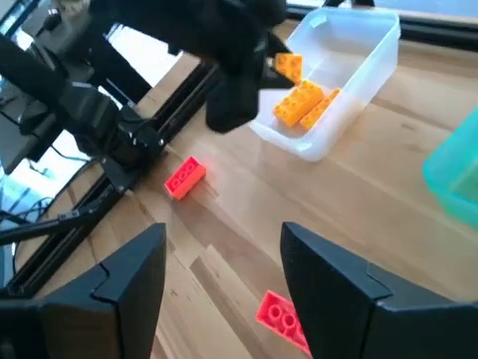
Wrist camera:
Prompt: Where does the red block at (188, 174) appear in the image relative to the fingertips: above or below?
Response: above

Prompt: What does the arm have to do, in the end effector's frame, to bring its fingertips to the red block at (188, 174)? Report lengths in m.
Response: 0.024 left, 0.110 down and 0.373 forward

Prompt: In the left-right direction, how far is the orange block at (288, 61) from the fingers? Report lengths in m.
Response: 0.093 right

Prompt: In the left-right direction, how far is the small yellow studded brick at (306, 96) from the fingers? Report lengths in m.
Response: 0.136 right

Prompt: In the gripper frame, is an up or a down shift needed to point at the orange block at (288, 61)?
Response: up

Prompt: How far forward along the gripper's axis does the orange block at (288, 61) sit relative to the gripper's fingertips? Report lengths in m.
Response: 0.298

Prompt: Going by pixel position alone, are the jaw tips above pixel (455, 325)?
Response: yes

